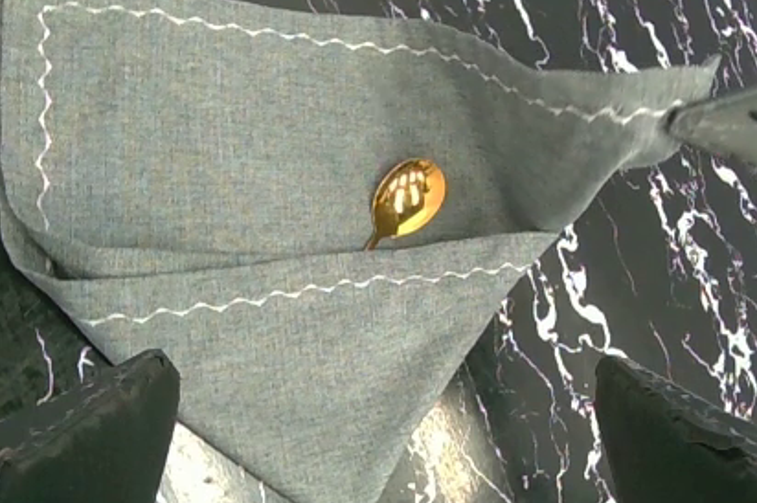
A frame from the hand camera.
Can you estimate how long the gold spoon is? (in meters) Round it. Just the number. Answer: 0.06
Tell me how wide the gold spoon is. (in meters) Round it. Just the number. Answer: 0.04
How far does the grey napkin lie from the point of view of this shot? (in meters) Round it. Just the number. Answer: 0.41
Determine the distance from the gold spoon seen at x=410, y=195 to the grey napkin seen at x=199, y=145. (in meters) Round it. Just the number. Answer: 0.13
